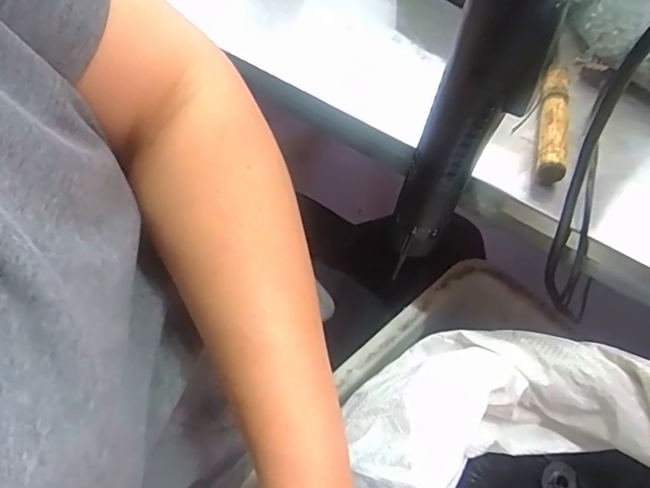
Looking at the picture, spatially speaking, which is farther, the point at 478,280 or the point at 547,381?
the point at 478,280

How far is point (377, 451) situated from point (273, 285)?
12.4 cm

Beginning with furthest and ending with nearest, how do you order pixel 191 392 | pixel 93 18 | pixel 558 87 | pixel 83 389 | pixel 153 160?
1. pixel 558 87
2. pixel 191 392
3. pixel 153 160
4. pixel 93 18
5. pixel 83 389

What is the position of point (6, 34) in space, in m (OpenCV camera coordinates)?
(-0.109, -0.072, 0.177)

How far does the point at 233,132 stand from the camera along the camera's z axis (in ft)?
0.773

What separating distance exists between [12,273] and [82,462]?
67 mm

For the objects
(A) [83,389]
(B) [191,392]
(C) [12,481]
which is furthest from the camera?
(B) [191,392]

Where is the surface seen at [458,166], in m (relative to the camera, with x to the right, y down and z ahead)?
(0.072, -0.042, 0.280)

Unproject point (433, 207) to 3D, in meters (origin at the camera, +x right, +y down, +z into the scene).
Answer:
(0.064, -0.022, 0.304)

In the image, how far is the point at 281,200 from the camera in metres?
0.245

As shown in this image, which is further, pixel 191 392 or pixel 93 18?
pixel 191 392

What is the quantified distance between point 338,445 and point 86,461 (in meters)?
0.102

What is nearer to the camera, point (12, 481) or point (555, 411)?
point (12, 481)

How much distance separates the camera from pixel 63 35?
19.1 centimetres

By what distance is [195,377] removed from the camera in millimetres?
299

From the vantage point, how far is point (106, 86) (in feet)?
0.724

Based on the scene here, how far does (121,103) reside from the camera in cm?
22.5

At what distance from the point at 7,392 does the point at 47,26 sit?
128 mm

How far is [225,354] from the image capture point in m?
0.236

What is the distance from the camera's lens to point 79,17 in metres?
0.193

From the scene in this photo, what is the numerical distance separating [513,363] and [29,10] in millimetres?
297

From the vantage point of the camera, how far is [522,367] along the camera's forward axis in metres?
0.312

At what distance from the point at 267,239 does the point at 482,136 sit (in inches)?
4.84
